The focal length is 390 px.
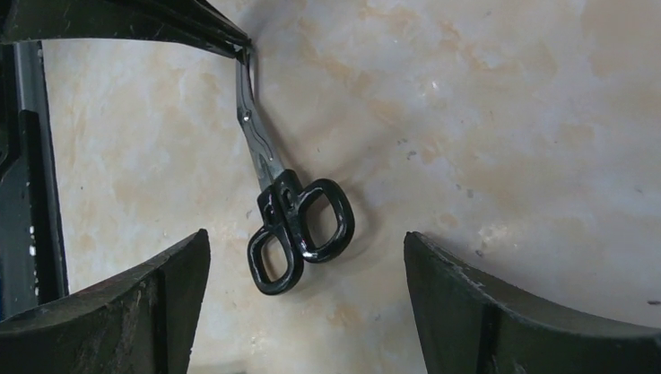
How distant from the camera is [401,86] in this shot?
166 mm

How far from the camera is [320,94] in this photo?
18.7 centimetres

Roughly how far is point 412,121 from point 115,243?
0.211 meters

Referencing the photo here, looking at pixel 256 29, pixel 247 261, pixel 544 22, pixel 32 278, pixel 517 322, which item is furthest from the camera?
pixel 32 278

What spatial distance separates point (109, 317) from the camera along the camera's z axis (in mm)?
73

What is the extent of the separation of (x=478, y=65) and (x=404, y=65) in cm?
3.0

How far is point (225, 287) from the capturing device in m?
0.199

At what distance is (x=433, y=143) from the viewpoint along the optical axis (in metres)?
0.156

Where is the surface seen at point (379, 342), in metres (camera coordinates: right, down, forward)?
(0.019, 0.062, 0.154)

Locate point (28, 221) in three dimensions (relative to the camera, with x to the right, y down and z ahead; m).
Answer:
(-0.258, 0.029, 0.319)

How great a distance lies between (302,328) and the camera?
17.3 cm

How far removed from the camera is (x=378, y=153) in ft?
0.548

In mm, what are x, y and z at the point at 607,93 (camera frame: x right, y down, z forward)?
(91, -31, 129)

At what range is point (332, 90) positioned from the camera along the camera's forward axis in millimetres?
184

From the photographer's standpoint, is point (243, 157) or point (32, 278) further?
point (32, 278)

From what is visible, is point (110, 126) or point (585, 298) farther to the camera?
point (110, 126)

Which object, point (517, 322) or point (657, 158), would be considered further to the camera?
point (657, 158)

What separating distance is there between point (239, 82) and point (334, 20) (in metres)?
0.062

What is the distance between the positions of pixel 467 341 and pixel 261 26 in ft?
0.623

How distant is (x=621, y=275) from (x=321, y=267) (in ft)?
0.351

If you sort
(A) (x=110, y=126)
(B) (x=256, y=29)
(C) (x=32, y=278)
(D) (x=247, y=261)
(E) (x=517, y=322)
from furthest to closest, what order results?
(C) (x=32, y=278)
(A) (x=110, y=126)
(B) (x=256, y=29)
(D) (x=247, y=261)
(E) (x=517, y=322)

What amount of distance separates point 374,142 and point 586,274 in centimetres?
9.0

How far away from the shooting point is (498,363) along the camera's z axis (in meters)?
0.076
